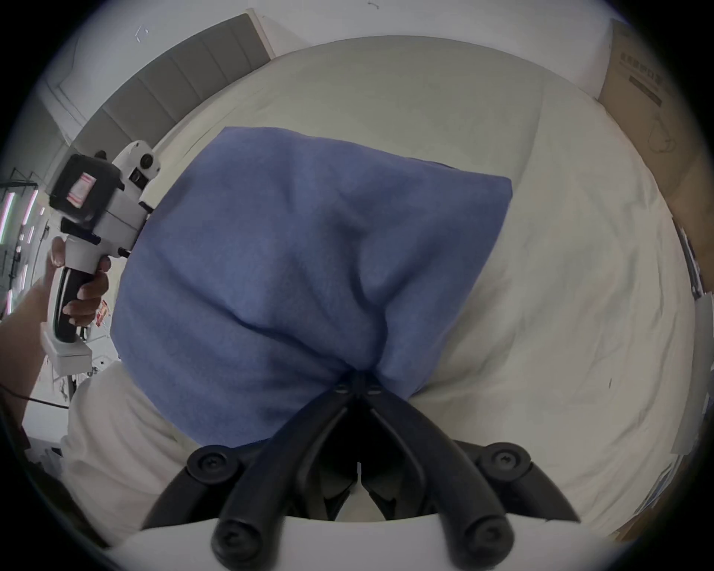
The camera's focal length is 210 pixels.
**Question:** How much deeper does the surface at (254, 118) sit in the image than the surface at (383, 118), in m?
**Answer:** 0.058 metres

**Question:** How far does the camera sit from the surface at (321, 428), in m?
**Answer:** 0.062 metres

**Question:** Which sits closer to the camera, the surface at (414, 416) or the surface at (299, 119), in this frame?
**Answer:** the surface at (414, 416)

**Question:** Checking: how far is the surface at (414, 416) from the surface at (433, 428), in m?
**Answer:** 0.009 metres

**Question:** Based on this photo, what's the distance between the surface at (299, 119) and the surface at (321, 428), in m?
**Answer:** 0.262 metres

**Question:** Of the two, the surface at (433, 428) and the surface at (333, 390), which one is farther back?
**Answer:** the surface at (333, 390)

